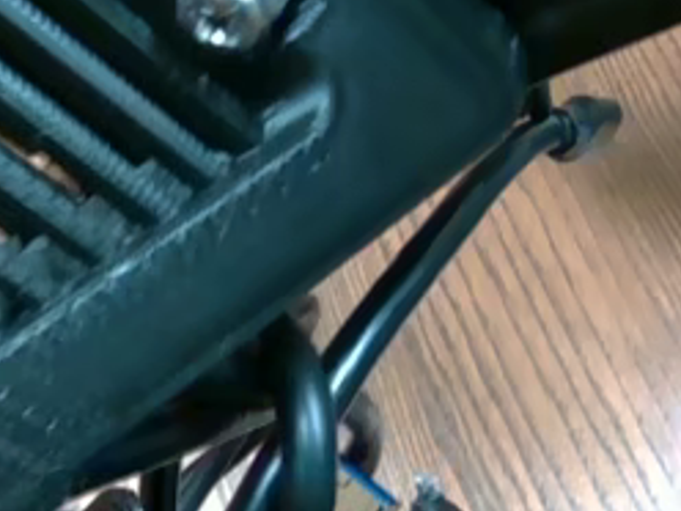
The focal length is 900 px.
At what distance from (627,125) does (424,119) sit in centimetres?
37.3

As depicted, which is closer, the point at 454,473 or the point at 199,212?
the point at 199,212

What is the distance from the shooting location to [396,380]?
37.3cm

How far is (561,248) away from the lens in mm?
389

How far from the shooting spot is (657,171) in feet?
1.311

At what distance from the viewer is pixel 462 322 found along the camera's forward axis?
0.380 meters

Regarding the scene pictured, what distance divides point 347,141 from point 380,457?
0.305 metres

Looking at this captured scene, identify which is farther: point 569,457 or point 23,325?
point 569,457

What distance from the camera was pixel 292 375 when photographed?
0.082 metres

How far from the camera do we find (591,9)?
0.064 meters

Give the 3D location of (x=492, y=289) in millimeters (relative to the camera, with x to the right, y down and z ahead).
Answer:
(64, 14, 384)

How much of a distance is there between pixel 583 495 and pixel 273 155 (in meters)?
0.316

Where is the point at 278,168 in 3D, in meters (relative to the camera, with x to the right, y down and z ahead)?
(-0.004, -0.006, 0.060)

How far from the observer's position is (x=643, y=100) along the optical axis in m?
0.415

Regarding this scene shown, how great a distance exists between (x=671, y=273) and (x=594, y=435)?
77 millimetres

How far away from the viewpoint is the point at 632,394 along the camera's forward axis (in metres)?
0.360

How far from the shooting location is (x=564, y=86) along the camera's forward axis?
426 millimetres

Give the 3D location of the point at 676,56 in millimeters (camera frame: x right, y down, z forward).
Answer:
(157, -94, 423)

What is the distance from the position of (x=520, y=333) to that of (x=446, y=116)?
321mm

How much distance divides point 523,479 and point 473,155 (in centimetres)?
30.5

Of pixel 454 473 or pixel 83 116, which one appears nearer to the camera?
pixel 83 116
